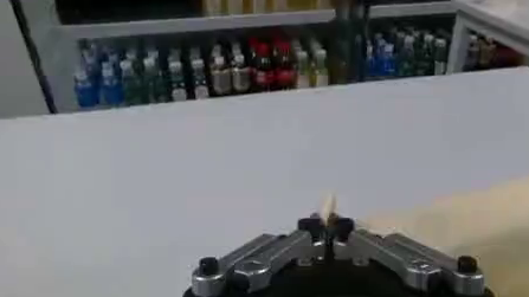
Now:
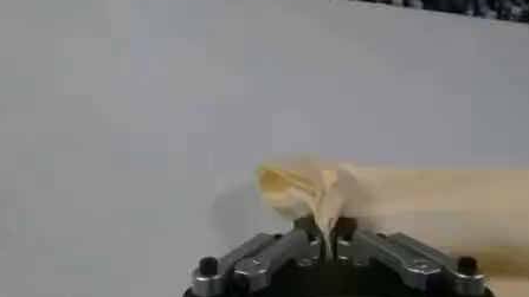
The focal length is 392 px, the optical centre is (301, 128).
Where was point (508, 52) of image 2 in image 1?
[406, 117]
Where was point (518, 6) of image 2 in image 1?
[410, 35]
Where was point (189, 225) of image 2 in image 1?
out of view
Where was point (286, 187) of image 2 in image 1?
out of view
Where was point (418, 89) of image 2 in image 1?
[330, 191]
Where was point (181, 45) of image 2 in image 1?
[76, 207]
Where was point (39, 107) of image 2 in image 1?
out of view
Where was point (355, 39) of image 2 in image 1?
[261, 143]
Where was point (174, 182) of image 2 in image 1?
out of view
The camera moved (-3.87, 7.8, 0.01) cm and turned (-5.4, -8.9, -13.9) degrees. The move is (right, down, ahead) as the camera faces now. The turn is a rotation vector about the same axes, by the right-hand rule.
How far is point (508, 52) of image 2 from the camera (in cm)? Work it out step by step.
Same point in image 1: (406, 117)
Lens distortion: small
Without the rotation = (406, 117) rotated by (5.4, 8.9, 13.9) degrees = (479, 113)
Disparity in y = 113 - 52 = 61 px
Pixels from centre = 113 - 128 = -15 px
Depth = (focal length * move down - pixels from centre * move ahead) / disparity = (392 * 7.8 - (-15) * 0.01) / 61 = (3057.6 - (-0.15)) / 61 = 3057.75 / 61 = 50.1 cm
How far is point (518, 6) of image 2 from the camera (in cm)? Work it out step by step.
Same point in image 1: (410, 35)
Lens distortion: small
Without the rotation = (410, 35) rotated by (5.4, 8.9, 13.9) degrees = (509, 28)
Disparity in y = 28 - 6 = 22 px
Pixels from centre = 28 - 128 = -100 px
Depth = (focal length * move down - pixels from centre * move ahead) / disparity = (392 * 7.8 - (-100) * 0.01) / 22 = (3057.6 - (-1)) / 22 = 3058.6 / 22 = 139.0 cm
